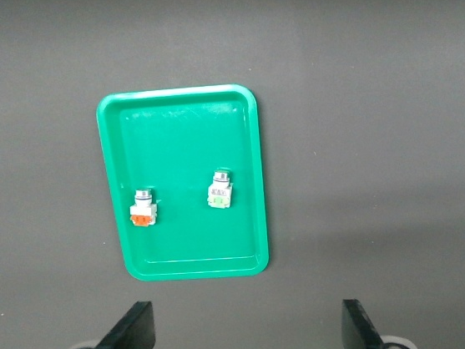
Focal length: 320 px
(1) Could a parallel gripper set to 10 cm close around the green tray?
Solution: no
